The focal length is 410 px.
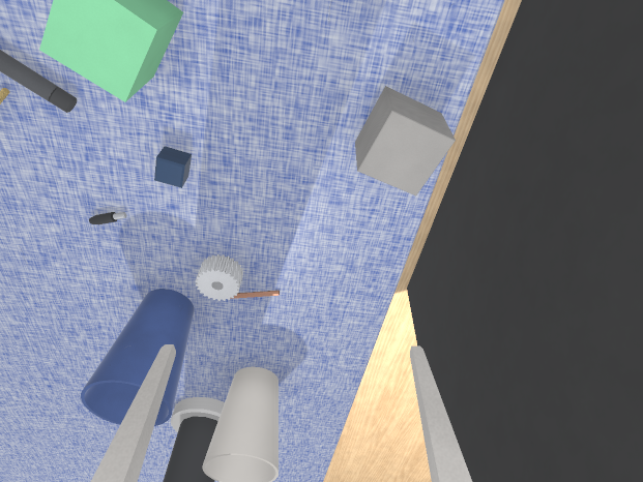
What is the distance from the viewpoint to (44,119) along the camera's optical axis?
0.318 metres

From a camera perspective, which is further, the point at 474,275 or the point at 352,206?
the point at 474,275

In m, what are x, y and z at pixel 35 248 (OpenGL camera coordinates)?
(-0.277, -0.008, -0.401)

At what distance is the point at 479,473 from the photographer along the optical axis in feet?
2.546

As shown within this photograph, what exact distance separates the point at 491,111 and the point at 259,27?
0.805 metres

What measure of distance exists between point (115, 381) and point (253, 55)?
274 millimetres

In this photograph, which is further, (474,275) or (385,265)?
(474,275)

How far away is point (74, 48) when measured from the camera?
23.6cm

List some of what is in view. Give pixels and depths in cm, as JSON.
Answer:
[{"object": "gear", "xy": [220, 277], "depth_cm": 38.8}, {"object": "plug", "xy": [107, 217], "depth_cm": 36.5}, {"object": "block", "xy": [402, 142], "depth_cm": 27.0}, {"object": "cup", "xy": [138, 354], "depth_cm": 35.8}]

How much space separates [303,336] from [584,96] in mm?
553

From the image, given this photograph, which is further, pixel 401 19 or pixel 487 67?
pixel 487 67

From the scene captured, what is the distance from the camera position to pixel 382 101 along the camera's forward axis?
0.286m

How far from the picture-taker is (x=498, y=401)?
0.746 metres

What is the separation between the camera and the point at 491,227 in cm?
86.3

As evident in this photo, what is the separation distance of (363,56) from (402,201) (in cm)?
12.4

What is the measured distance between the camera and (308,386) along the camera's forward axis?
537mm

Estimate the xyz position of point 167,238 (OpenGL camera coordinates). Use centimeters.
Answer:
(-14.5, 0.2, -38.8)

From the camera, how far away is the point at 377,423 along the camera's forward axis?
1.974 metres
